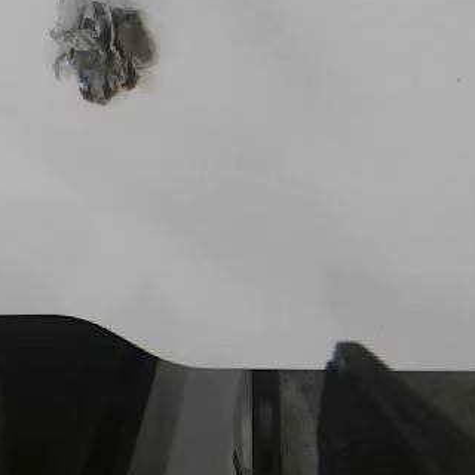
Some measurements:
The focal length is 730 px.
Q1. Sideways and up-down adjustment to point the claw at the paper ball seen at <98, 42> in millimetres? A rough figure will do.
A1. 17 mm left, 24 mm up.

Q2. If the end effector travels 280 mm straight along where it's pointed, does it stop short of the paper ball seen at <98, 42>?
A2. No.

